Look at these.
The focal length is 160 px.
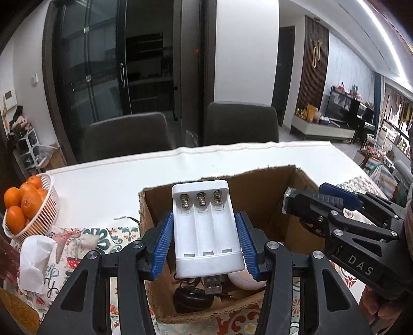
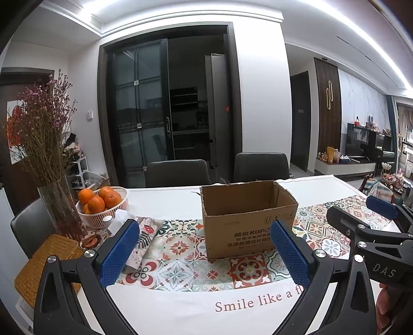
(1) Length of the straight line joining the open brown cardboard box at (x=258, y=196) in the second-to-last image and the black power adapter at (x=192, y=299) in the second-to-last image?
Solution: 18.2 centimeters
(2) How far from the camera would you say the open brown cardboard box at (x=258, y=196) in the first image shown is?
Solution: 24.3 centimeters
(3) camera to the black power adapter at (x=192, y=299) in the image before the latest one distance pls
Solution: 15.1 centimeters
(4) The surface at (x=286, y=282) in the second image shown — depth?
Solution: 27.4 centimeters
